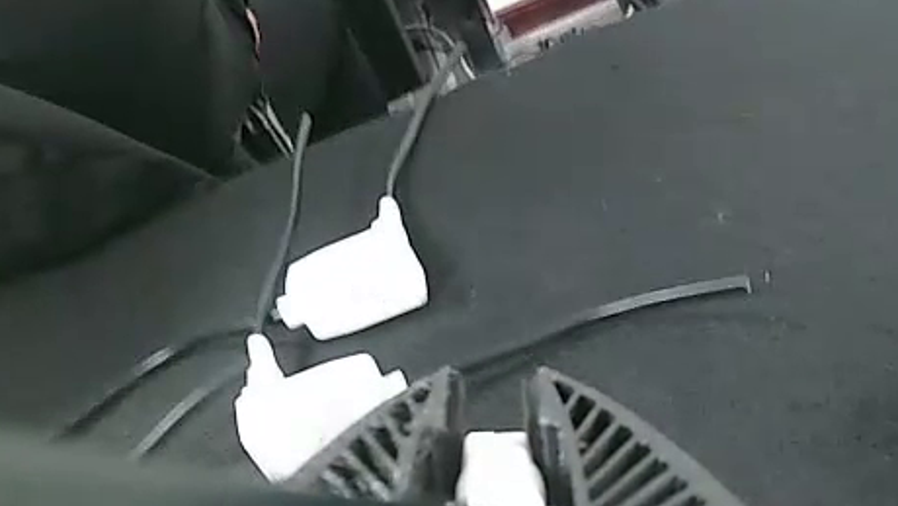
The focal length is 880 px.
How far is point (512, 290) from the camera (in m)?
0.342
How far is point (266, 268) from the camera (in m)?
0.397
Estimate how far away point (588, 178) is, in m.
0.373
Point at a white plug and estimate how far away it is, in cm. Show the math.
Pixel: (366, 278)
Edge pixels: (276, 302), (412, 248)
Size in pixels = √((412 − 276)² + (302 − 248)²) = 146 px
Real size ≈ 5.6 cm
Distance from the camera = focal length × real size ÷ size in pixels = 880 × 5.6 ÷ 146 = 33.8 cm
